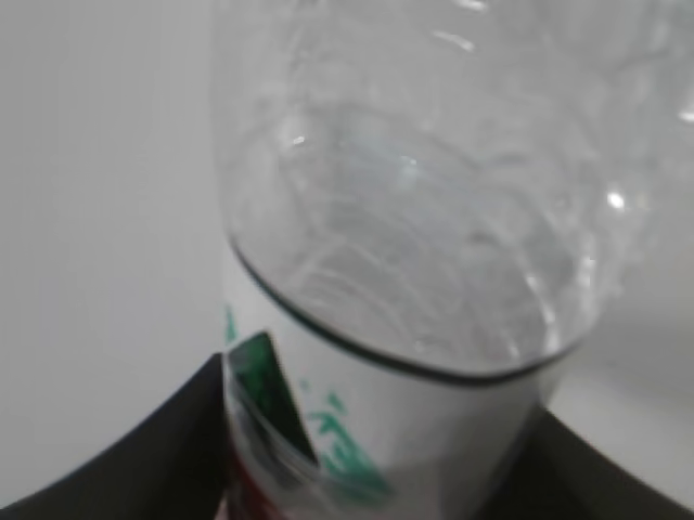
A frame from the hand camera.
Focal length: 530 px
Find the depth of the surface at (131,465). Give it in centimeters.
About 7.6 cm from the camera.
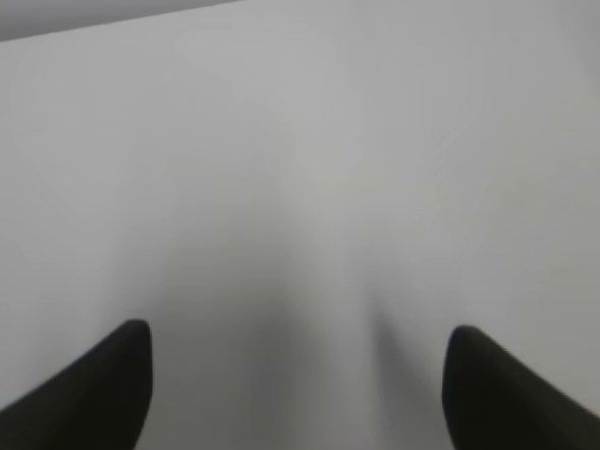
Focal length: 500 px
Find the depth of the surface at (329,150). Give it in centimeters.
About 24.3 cm from the camera.
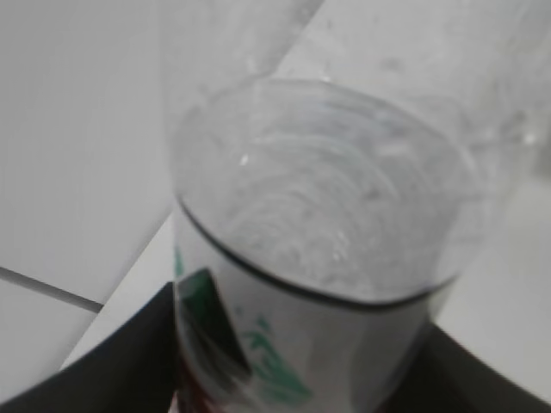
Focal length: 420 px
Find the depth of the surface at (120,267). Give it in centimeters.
About 36.6 cm from the camera.
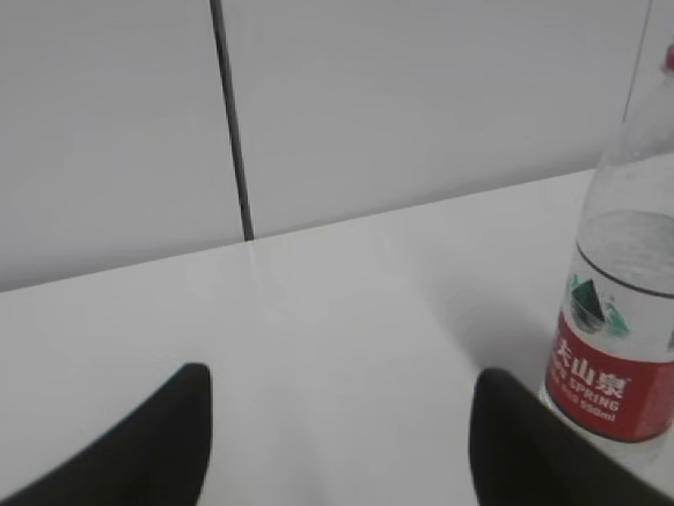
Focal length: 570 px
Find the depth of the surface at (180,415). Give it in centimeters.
About 9.7 cm from the camera.
